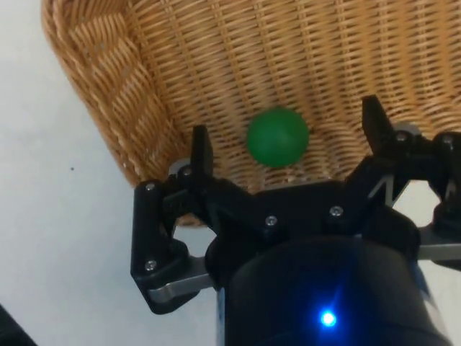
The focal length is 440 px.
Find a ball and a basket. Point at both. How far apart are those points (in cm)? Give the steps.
Ball: at (277, 137), depth ≈ 30.3 cm
Basket: at (137, 86), depth ≈ 30.2 cm
Difference across the image ≈ 10.3 cm
Depth difference = 30.3 - 30.2 = 0.1 cm
Distance = sqrt(difference across the image^2 + depth difference^2) = sqrt(10.3^2 + 0.1^2) = 10.3 cm
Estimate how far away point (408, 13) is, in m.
0.287
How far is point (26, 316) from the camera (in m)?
0.486
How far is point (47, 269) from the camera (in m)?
0.443
